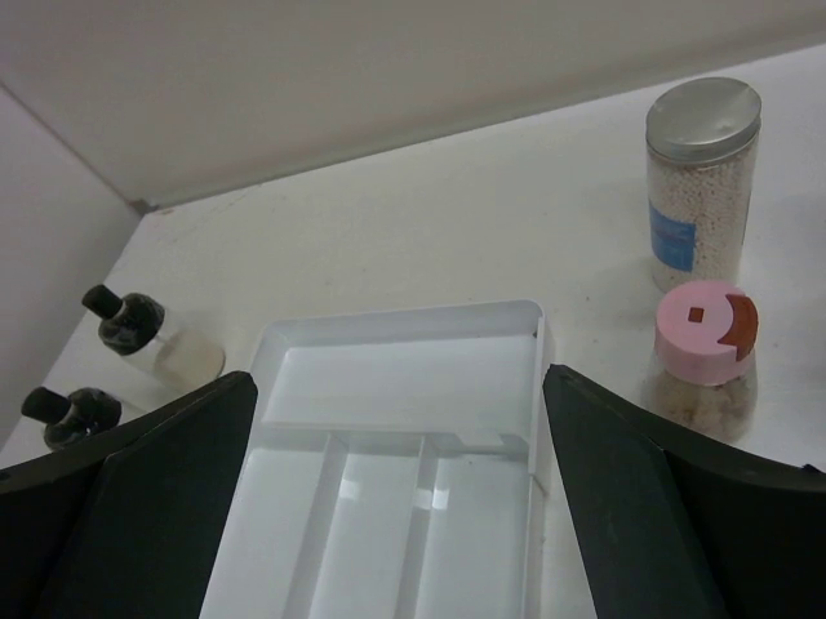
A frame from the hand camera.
Prompt: Where's the silver-lidded jar at (698, 181) relative to the claw, left or right?
Response: right

Prompt: How far away along the pointing direction is the silver-lidded jar at (698, 181) from the gripper fingertips in m?
Response: 0.162 metres

